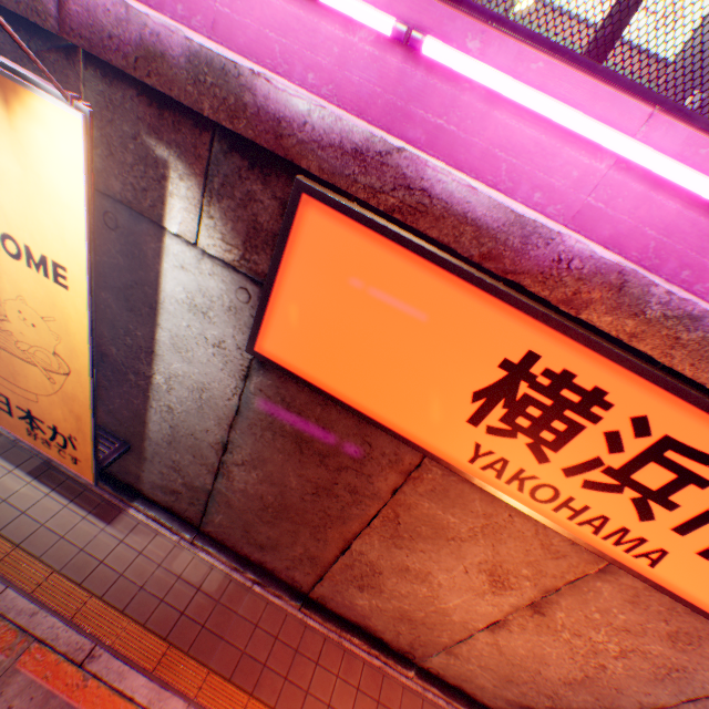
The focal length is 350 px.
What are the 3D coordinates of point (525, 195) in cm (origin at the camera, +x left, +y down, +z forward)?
(-122, -114, 254)

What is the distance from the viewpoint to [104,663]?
14.4 ft

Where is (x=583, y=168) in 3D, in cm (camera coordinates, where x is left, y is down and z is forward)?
(-153, -124, 237)

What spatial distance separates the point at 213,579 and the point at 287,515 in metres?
1.99

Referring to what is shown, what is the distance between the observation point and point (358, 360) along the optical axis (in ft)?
10.1

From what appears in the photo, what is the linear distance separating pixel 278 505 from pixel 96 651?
281 cm

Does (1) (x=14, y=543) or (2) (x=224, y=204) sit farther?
(1) (x=14, y=543)

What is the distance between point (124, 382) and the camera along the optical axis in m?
4.54

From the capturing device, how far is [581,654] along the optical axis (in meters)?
4.18

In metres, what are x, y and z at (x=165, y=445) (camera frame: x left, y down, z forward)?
(2.61, 1.26, 4.90)

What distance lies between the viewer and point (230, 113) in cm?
240

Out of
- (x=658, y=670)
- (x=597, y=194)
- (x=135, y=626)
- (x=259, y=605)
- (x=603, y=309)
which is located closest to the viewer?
(x=603, y=309)

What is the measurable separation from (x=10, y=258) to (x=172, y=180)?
5.27ft

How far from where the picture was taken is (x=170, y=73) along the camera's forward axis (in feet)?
7.89

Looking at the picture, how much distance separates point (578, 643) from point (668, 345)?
395cm

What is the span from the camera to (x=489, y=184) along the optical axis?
101 inches

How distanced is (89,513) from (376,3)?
7.13 m

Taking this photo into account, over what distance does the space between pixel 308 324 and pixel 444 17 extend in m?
2.25

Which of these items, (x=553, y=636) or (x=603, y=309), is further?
(x=553, y=636)

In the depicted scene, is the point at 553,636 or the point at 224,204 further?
the point at 553,636

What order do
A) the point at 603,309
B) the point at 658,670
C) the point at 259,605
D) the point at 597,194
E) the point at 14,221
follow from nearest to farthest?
the point at 603,309, the point at 597,194, the point at 14,221, the point at 658,670, the point at 259,605

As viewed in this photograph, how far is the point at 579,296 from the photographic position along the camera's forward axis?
2.25m

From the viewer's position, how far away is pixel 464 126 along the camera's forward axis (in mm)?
2461
